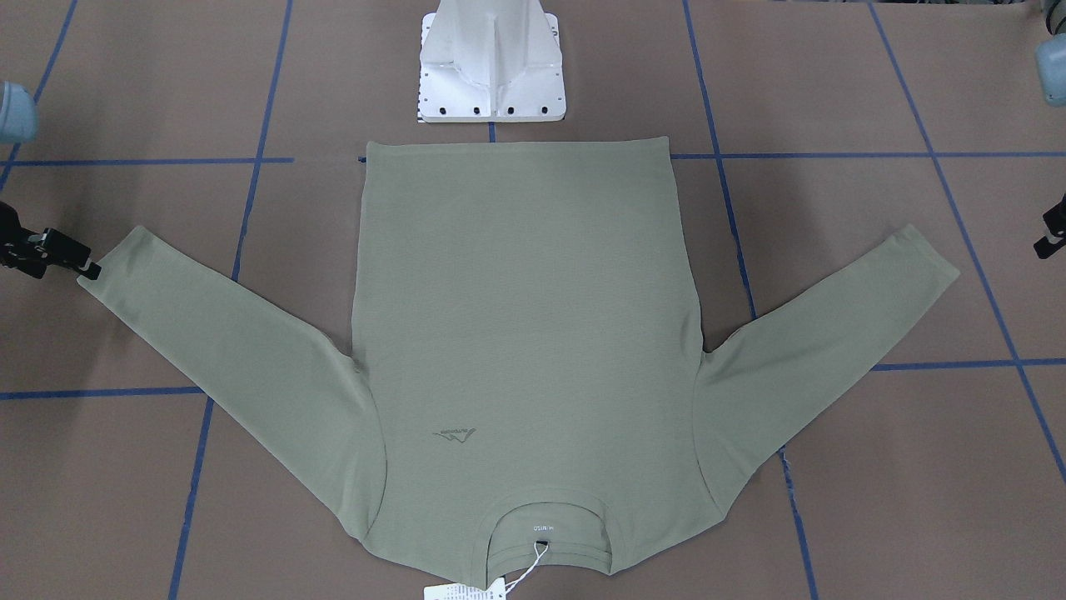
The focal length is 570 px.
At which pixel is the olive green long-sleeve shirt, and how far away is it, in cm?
(527, 335), 86.0 cm
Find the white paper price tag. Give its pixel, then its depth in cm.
(496, 590), 71.6 cm
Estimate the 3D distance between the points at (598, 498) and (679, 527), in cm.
11.2
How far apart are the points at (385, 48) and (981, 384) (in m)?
1.156
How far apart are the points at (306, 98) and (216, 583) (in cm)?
78.3
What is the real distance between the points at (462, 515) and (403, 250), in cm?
41.2
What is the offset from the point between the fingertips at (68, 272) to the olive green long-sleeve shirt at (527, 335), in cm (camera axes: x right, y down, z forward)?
65.1, 9.1, 4.4
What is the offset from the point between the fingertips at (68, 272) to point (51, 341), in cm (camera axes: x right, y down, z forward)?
-3.2, 9.7, 0.8
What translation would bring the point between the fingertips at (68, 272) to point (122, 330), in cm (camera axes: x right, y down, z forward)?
5.7, 8.3, 2.6
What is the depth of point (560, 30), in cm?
111.8
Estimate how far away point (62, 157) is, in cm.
96.3
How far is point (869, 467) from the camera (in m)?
0.808
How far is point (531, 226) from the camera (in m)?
0.940
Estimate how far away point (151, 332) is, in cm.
83.3
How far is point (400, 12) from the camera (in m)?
1.132
